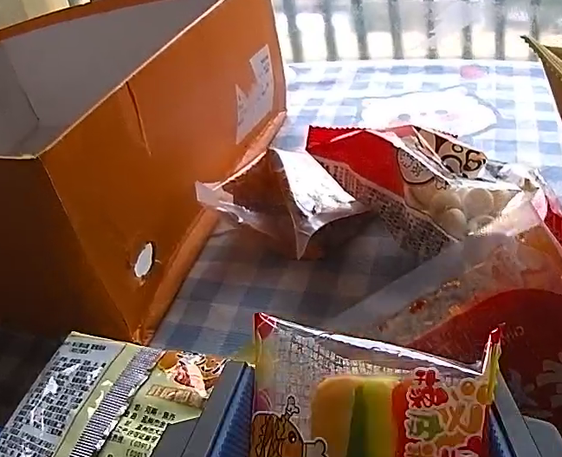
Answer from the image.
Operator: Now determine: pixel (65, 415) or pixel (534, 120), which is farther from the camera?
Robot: pixel (534, 120)
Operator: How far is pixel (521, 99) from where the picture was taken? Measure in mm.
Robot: about 355 millimeters
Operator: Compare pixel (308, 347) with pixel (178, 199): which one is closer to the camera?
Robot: pixel (308, 347)
